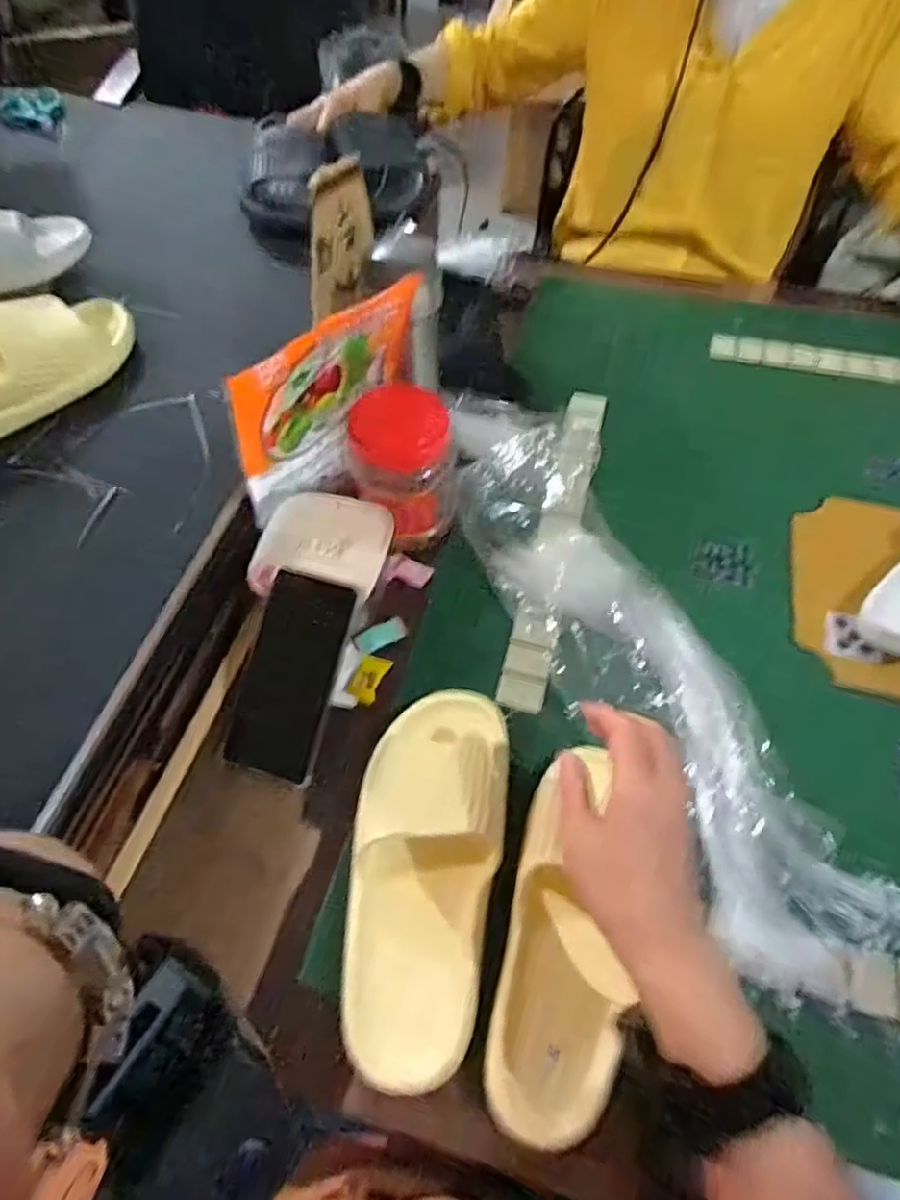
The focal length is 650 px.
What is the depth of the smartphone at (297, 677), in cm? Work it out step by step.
Edges: (314, 578), (261, 773)
Actual size across the line of sight ≈ 16.2 cm
Size in pixels = sqrt((314 - 261)^2 + (773 - 578)^2) = 202 px
Distance = focal length * actual size / size in pixels = 650 * 16.2 / 202 = 52.1 cm
